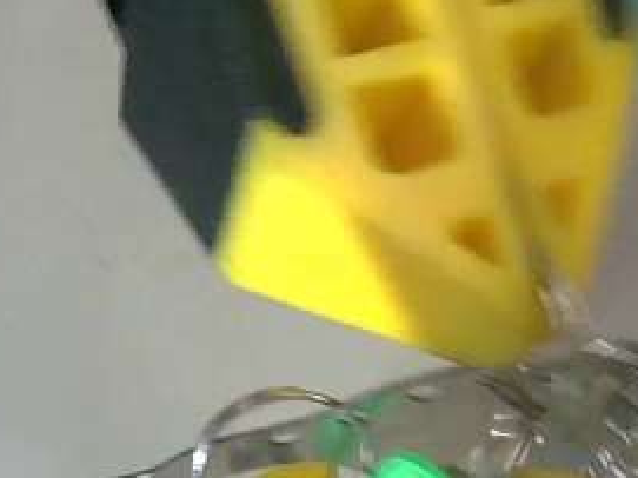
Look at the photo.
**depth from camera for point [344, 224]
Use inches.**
3.7 inches

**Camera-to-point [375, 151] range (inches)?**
4.0 inches

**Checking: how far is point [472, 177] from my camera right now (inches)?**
3.8 inches

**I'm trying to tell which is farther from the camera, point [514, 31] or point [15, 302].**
point [15, 302]

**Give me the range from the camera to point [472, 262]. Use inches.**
3.8 inches

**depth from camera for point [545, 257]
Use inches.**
3.9 inches

